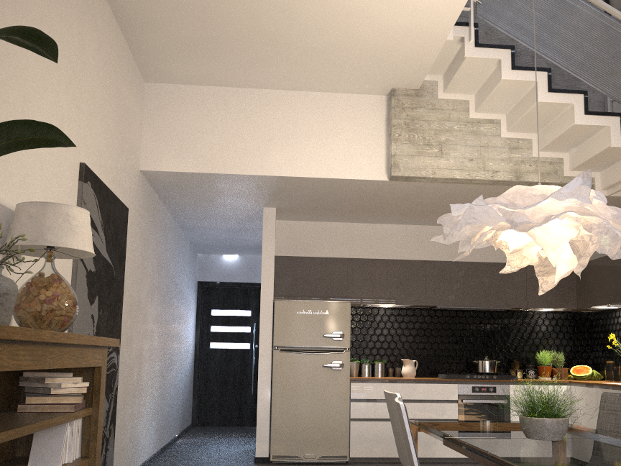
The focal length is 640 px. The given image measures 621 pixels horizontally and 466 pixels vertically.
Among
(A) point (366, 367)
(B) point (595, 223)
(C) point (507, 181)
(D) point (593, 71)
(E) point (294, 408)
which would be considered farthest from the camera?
(A) point (366, 367)

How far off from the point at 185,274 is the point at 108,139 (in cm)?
436

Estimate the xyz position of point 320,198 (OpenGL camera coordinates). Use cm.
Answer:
(10, 35, -662)

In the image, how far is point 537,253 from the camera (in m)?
3.44

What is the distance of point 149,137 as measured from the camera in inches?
230

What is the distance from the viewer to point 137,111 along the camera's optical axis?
5.65 metres

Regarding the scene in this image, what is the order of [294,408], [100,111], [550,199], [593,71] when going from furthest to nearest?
1. [294,408]
2. [593,71]
3. [100,111]
4. [550,199]

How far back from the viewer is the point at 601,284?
6.81m

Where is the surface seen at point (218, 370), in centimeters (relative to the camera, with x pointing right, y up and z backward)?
(-147, -220, -1009)

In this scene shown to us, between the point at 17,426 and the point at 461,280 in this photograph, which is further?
the point at 461,280

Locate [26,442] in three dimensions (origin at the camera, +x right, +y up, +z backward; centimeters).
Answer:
(-133, -99, -298)

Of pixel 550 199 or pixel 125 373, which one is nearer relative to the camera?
pixel 550 199

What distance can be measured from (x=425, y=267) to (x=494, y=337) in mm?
1255

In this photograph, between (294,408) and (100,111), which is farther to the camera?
(294,408)

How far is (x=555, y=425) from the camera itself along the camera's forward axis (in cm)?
297

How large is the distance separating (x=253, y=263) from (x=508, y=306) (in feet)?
14.6

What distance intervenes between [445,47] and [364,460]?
4202 millimetres

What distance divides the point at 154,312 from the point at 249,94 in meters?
2.41

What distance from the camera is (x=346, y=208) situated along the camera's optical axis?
22.9 feet

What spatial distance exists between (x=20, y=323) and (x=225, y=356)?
751 cm

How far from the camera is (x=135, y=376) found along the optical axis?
5.73 m

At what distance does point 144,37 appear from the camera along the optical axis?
5.11 m

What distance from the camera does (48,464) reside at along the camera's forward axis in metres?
2.68
